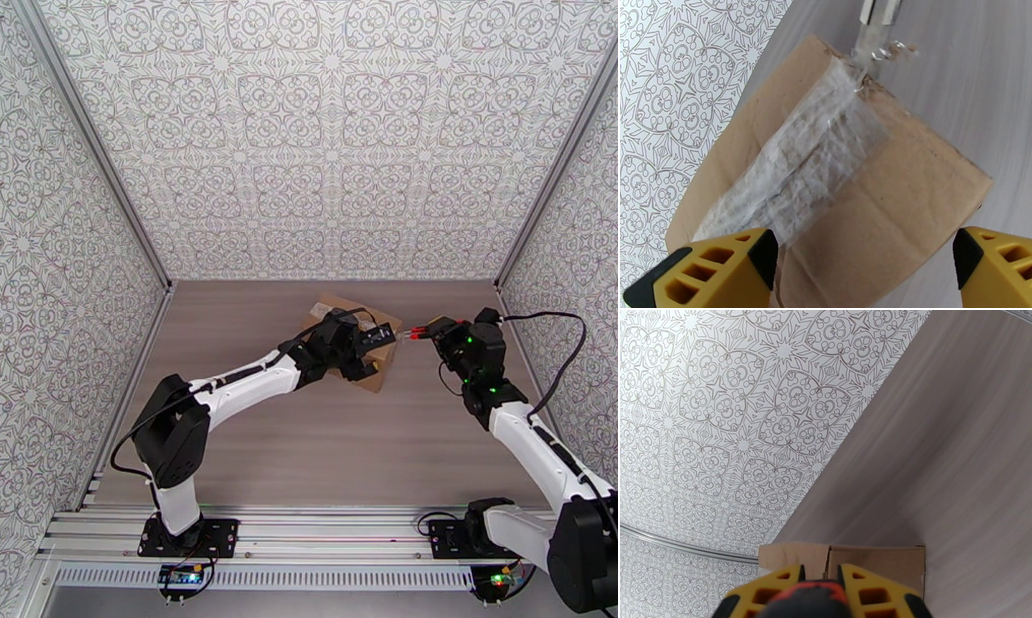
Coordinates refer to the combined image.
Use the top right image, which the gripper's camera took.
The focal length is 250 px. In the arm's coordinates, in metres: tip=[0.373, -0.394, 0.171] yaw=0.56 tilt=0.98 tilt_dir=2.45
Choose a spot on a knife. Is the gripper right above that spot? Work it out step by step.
Knife: at (893, 6)
Where the gripper would land: (930, 233)
Gap right in the image ≈ 0.025 m (measured in the arm's xy plane; from this camera angle, the point appears left of the landing spot)
Gap up in the image ≈ 0.091 m
Image right, in the arm's axes = (cos(yaw), sin(yaw)) = (cos(0.56), sin(0.56)) = (0.847, 0.531)
Image up, in the arm's axes = (-sin(yaw), cos(yaw)) = (-0.531, 0.847)
Move = gap right × image right + gap up × image up = 0.025 × (0.847, 0.531) + 0.091 × (-0.531, 0.847) = (-0.027, 0.090) m
Target = tip + move = (0.373, -0.394) + (-0.027, 0.090) = (0.346, -0.304) m
Length of the move = √((-0.027)² + 0.090²) = 0.094 m
Lined up (within 0.02 m)? 0.094 ≥ 0.02, so no
